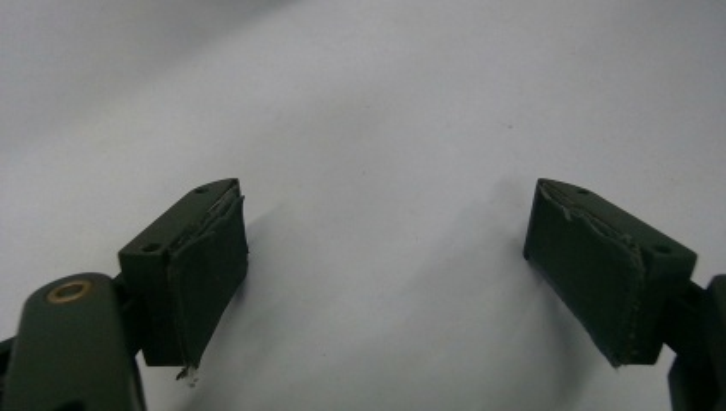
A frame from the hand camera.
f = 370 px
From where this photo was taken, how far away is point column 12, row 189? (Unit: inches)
From the viewpoint of this photo, point column 12, row 189 is 4.4 in away.
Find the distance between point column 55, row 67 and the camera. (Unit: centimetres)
From the lens, point column 55, row 67 is about 13.4 cm away.
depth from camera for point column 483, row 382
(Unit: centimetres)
Along the camera's viewing axis, point column 483, row 382 is 9.0 cm out.
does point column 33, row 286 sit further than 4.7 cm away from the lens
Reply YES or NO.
YES.
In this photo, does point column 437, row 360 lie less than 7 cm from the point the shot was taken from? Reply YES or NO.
NO.
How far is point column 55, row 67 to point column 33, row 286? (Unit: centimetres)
The 3D distance between point column 55, row 67 and point column 33, row 286 comes to 8.3 cm.
